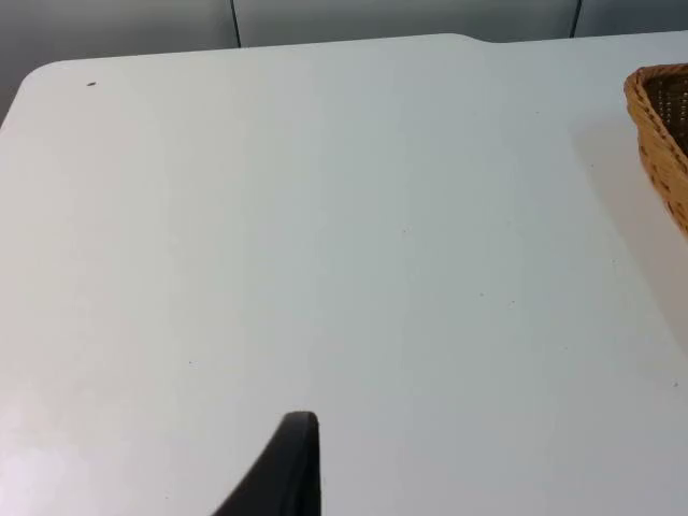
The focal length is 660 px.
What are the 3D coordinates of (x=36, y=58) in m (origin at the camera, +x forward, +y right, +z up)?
(0.830, -0.389, 0.264)

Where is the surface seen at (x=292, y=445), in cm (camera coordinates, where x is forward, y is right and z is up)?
(9.8, -0.8, -2.6)

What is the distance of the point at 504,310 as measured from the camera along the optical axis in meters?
0.490

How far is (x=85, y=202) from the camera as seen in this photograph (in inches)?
23.28

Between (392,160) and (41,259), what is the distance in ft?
1.033

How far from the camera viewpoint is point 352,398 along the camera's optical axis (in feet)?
1.459

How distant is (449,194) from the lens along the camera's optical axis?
0.579 metres

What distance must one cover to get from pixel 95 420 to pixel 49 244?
0.614 ft

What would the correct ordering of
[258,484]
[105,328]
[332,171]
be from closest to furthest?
[258,484]
[105,328]
[332,171]

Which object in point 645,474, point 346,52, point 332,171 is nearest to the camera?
point 645,474

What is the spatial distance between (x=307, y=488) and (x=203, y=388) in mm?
383

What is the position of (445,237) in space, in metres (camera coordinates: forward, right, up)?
(0.544, 0.080, 0.027)

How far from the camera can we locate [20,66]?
0.837 metres

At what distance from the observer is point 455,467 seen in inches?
16.13

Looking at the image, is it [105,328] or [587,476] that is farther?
[105,328]

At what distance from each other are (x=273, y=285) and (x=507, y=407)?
0.652 ft

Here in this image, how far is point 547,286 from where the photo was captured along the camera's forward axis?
0.503 metres

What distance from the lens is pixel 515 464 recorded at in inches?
16.11

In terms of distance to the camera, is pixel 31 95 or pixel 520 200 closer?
pixel 520 200

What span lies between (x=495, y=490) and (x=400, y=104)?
411mm

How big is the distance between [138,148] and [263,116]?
12.8 centimetres

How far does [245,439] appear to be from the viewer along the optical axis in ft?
1.401

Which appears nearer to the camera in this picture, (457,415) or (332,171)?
(457,415)
